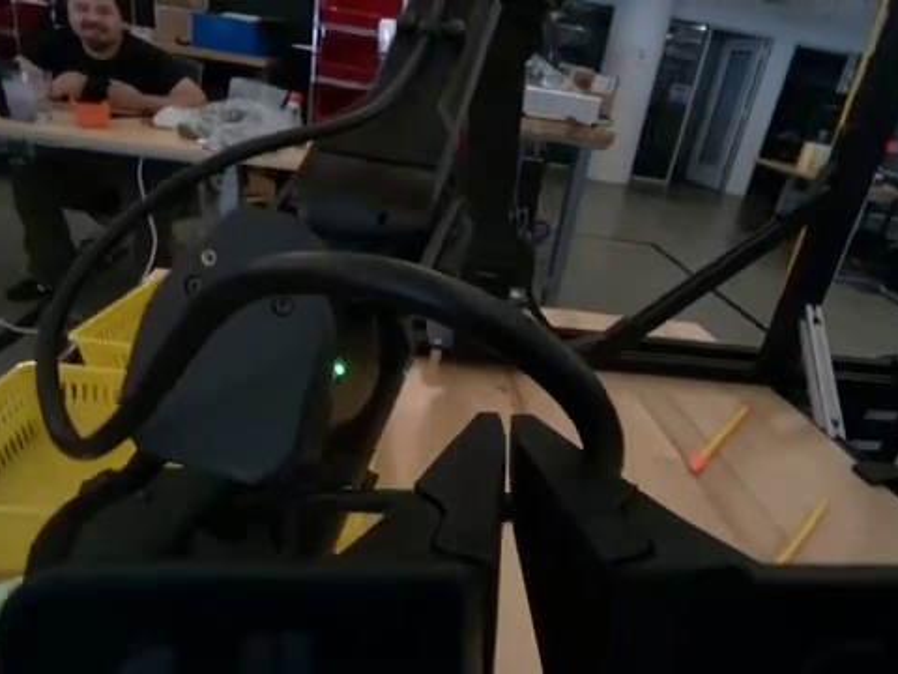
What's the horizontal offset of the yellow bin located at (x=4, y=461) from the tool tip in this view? 31.3 centimetres to the left
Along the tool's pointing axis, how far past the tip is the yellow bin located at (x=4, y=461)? 24.8 centimetres
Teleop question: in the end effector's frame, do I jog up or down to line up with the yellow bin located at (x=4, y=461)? down
